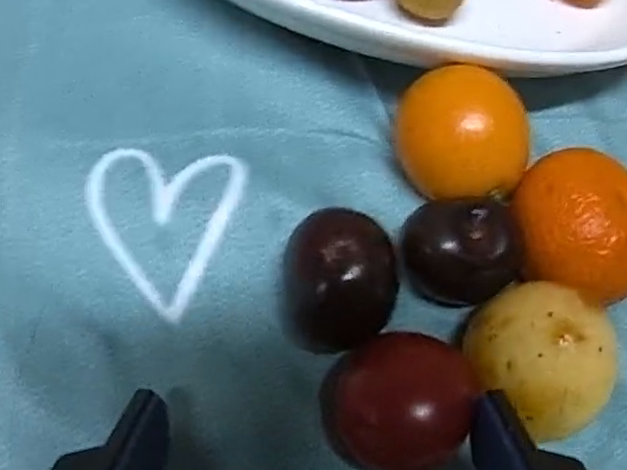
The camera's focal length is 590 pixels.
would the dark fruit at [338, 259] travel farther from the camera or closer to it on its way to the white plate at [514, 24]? Farther.
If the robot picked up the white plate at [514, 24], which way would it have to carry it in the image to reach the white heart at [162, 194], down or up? Down.
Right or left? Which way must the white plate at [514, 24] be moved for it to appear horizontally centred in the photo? Left.
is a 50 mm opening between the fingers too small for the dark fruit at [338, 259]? No.
